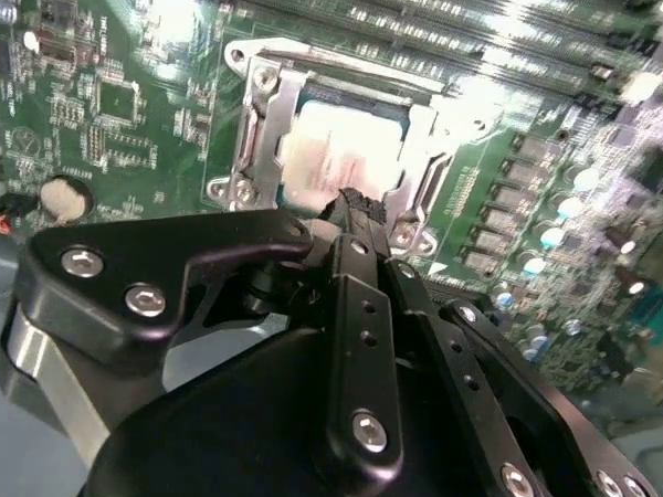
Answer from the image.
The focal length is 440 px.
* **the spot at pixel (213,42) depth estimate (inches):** 6
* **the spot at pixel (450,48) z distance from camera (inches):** 6
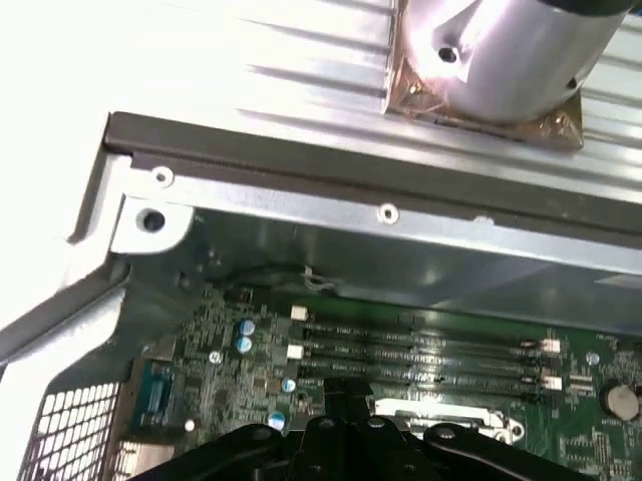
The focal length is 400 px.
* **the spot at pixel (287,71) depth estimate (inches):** 12
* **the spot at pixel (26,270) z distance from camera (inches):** 3
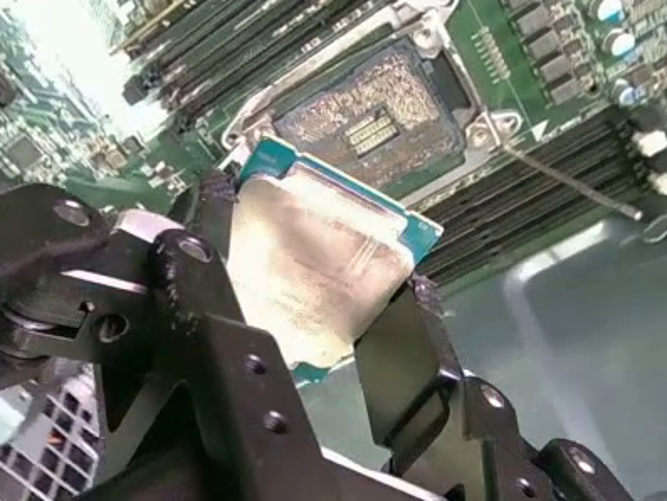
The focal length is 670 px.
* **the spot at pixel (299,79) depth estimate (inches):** 10
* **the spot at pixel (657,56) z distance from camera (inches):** 10
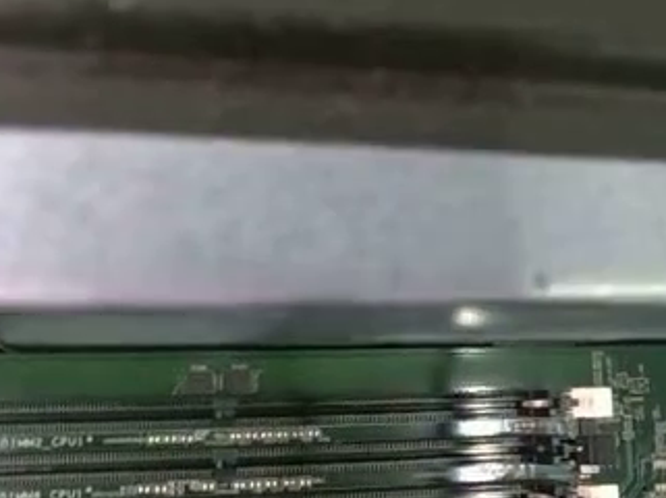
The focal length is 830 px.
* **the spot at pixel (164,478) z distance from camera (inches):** 7
